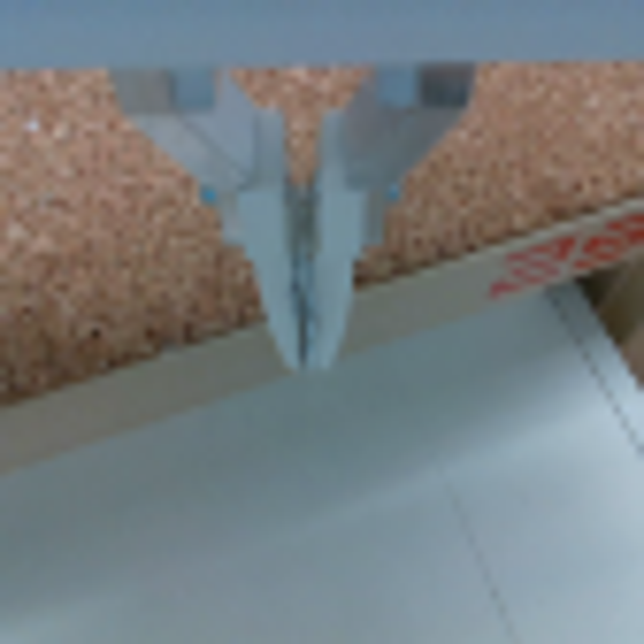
**Question:** Please give distance of the point at (x=563, y=172) from the point at (x=624, y=141).
(1) 4 centimetres
(2) 2 centimetres
**Answer:** 2

**Question:** So is the point at (x=624, y=141) further from the camera than 40 centimetres, would you say?
(1) No
(2) Yes
**Answer:** 1

**Question:** Range to the point at (x=563, y=172)?
(1) 35 centimetres
(2) 54 centimetres
(3) 22 centimetres
(4) 85 centimetres
**Answer:** 3

**Question:** In this image, which is closer: the point at (x=479, y=471) or the point at (x=356, y=341)?
(1) the point at (x=356, y=341)
(2) the point at (x=479, y=471)
**Answer:** 1

**Question:** Find out if the point at (x=134, y=578) is farther than 59 centimetres from the camera
(1) Yes
(2) No
**Answer:** 2

**Question:** Camera-to-point at (x=134, y=325) range?
(1) 10 centimetres
(2) 20 centimetres
**Answer:** 2

**Question:** How far would I have to move to get from the point at (x=356, y=341) to the point at (x=479, y=471) in a straight line?
(1) 10 centimetres
(2) 18 centimetres
(3) 6 centimetres
**Answer:** 1

**Question:** what depth is the point at (x=149, y=571) at
(1) 28 centimetres
(2) 17 centimetres
(3) 11 centimetres
**Answer:** 1

